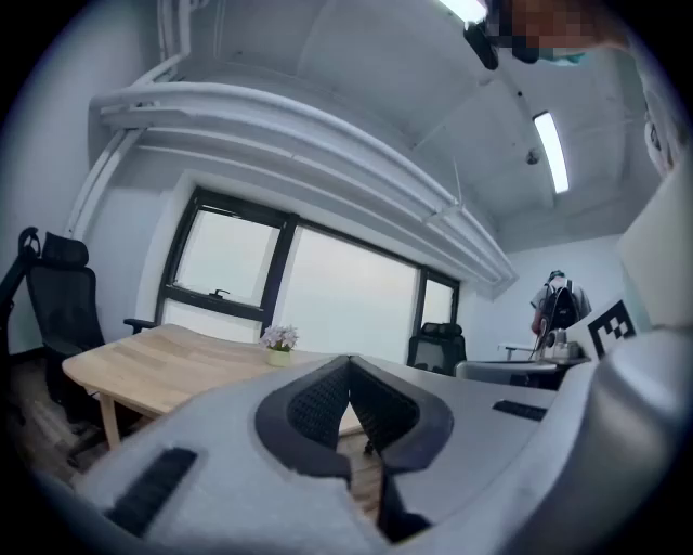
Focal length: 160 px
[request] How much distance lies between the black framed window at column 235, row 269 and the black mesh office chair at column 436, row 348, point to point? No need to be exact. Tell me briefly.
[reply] approx 199 centimeters
